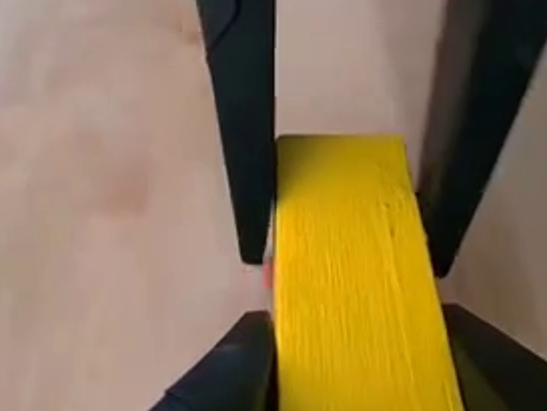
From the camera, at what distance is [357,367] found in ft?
0.291

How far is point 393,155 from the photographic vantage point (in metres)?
0.124

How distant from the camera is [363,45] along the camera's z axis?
0.823 feet

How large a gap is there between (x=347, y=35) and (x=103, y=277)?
0.130m

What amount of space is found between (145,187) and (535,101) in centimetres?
13.9

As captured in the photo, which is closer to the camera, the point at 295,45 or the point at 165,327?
the point at 165,327

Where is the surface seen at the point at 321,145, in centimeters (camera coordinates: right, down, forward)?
(0.9, -1.2, 12.7)

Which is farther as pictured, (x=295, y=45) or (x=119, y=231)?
(x=295, y=45)

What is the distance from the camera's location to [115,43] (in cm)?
28.2

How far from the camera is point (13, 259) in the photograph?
228 mm

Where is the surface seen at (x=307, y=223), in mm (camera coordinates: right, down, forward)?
(6, 3, 110)

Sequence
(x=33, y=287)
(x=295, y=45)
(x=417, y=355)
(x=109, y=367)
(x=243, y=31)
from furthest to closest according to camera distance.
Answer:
(x=295, y=45) → (x=33, y=287) → (x=109, y=367) → (x=243, y=31) → (x=417, y=355)

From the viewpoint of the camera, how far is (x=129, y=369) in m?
0.195

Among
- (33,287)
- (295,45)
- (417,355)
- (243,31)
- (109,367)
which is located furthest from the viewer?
(295,45)

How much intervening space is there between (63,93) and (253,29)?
18.2cm

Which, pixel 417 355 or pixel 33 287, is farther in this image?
pixel 33 287

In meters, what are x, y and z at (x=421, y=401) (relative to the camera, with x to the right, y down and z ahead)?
(0.020, 0.026, 0.084)

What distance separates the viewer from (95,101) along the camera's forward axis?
26.5cm

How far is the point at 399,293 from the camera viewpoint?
9.8cm

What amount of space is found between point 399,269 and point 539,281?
0.330 ft

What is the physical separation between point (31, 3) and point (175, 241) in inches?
6.48

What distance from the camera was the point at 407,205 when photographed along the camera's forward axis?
114 mm

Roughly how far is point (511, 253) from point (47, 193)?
0.164 meters
